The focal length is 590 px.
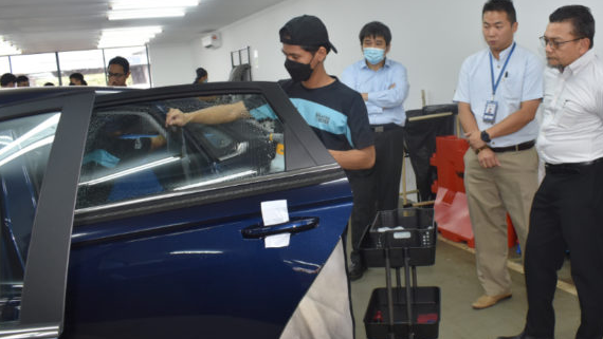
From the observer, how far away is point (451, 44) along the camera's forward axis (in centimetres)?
571

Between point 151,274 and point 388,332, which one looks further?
point 388,332

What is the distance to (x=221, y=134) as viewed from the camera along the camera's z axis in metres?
1.96

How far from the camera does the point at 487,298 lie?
3.31 metres

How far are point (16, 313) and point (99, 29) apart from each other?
13637 mm

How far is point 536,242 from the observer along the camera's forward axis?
261 cm

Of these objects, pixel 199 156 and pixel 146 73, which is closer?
pixel 199 156

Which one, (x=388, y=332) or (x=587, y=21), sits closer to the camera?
(x=388, y=332)

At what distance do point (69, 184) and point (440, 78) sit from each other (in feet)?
16.4

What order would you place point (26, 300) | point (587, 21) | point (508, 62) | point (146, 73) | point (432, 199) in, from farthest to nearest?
point (146, 73)
point (432, 199)
point (508, 62)
point (587, 21)
point (26, 300)

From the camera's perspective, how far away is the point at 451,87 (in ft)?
18.9

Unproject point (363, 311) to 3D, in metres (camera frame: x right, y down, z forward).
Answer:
(0.36, 0.82, 3.39)

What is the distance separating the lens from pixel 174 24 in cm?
1383

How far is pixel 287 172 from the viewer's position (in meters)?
1.82

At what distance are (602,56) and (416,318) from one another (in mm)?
2734

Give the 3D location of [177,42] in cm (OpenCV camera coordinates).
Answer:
(-400, -409, 1924)

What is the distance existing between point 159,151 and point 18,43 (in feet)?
53.5

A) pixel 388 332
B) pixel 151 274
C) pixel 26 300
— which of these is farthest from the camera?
pixel 388 332

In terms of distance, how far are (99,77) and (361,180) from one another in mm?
19235

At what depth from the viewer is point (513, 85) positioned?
3.13 meters

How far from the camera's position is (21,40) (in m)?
15.3

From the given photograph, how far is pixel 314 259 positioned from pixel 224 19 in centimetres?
1230

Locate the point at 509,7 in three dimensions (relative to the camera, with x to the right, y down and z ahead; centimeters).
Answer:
(109, -85, 307)
